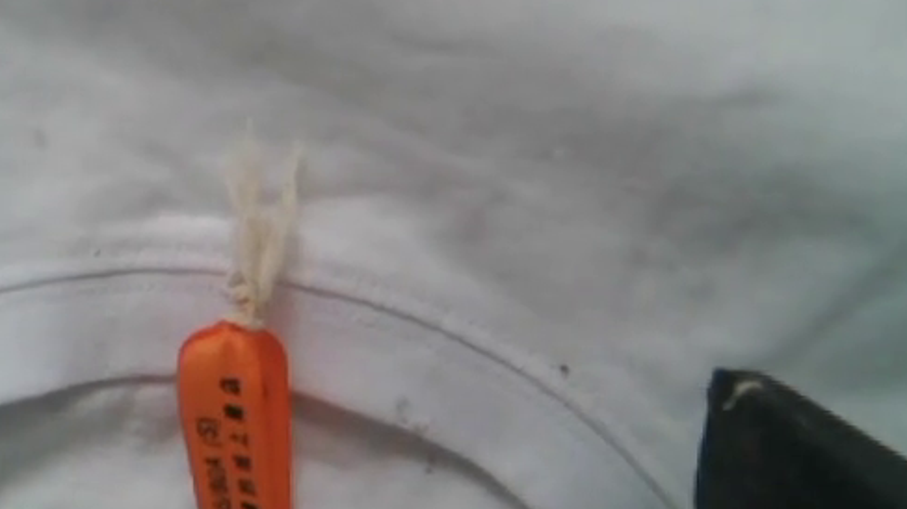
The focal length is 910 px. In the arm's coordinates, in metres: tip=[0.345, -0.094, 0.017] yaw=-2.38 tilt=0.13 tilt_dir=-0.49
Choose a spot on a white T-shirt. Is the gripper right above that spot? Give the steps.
White T-shirt: at (603, 82)
Where the gripper would land: (354, 349)
Error right in the image ≈ 0.037 m
Error up in the image ≈ 0.043 m
Image right, in the arm's axes = (cos(yaw), sin(yaw)) = (cos(-2.38), sin(-2.38)) = (-0.724, -0.690)
Image up, in the arm's axes = (-sin(yaw), cos(yaw)) = (0.690, -0.724)
Move = error right * image right + error up * image up = 0.037 * (-0.724, -0.690) + 0.043 * (0.690, -0.724) = (0.003, -0.057) m
Goal = tip + move = (0.345, -0.094) + (0.003, -0.057) = (0.348, -0.151) m
Length of the move = sqrt(0.003^2 + (-0.057)^2) = 0.057 m
Lined up (within 0.02 m)? 0.057 >= 0.02, so no
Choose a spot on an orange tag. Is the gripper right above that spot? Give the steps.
Orange tag: at (235, 379)
Where the gripper would land: (354, 349)
Error right in the image ≈ -0.016 m
Error up in the image ≈ 0.003 m
Image right, in the arm's axes = (cos(yaw), sin(yaw)) = (cos(-2.38), sin(-2.38)) = (-0.724, -0.690)
Image up, in the arm's axes = (-sin(yaw), cos(yaw)) = (0.690, -0.724)
Move = error right * image right + error up * image up = -0.016 * (-0.724, -0.690) + 0.003 * (0.690, -0.724) = (0.014, 0.009) m
Goal = tip + move = (0.345, -0.094) + (0.014, 0.009) = (0.359, -0.085) m
Length of the move = sqrt(0.014^2 + 0.009^2) = 0.017 m
Lined up (within 0.02 m)? 0.017 < 0.02, so yes
